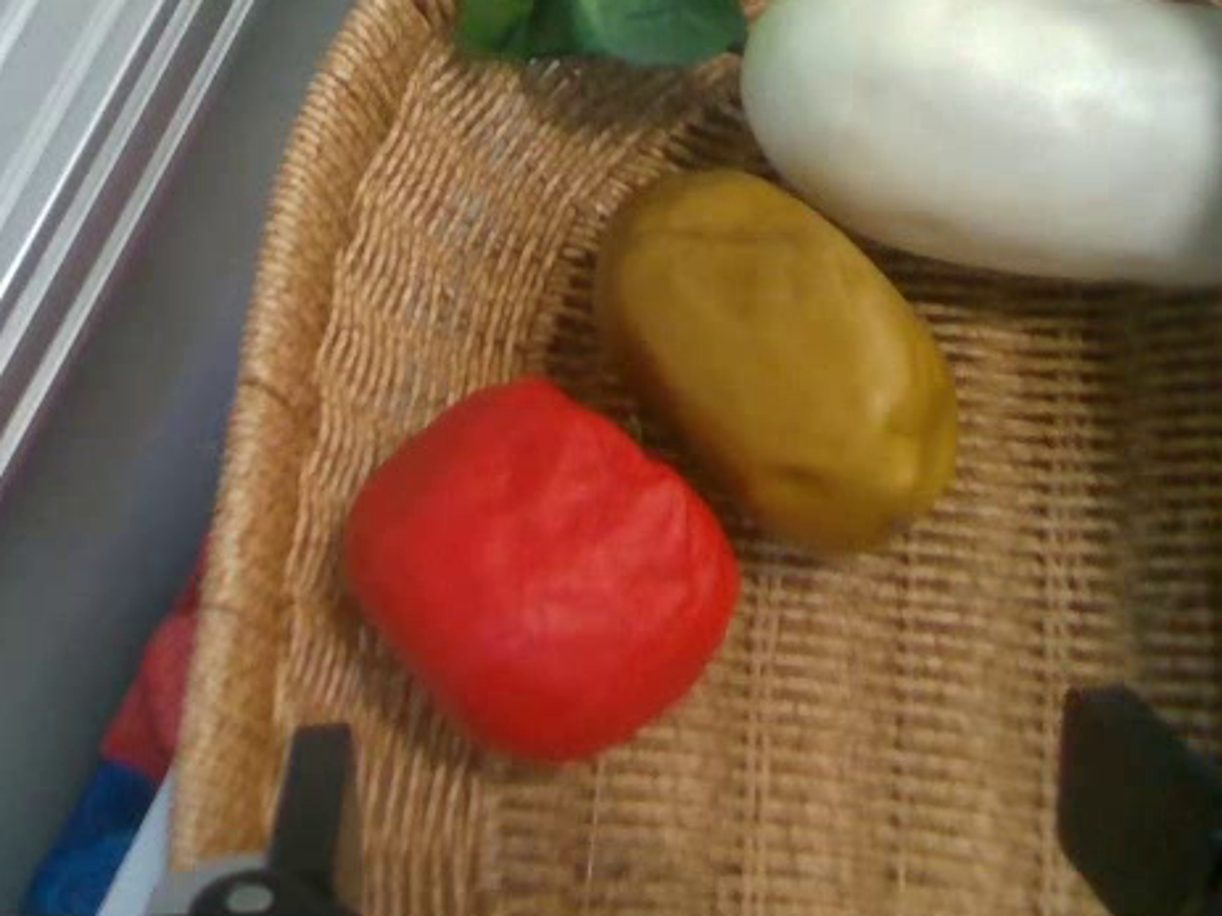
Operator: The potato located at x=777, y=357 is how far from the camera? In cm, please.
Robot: 30.7
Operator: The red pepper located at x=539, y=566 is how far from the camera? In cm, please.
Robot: 29.5
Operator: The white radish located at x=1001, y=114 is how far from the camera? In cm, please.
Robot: 31.2
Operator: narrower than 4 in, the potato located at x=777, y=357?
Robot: yes
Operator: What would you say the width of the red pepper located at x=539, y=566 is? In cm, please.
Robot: 6.3
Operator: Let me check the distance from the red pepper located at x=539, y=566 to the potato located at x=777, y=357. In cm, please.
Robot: 6.2
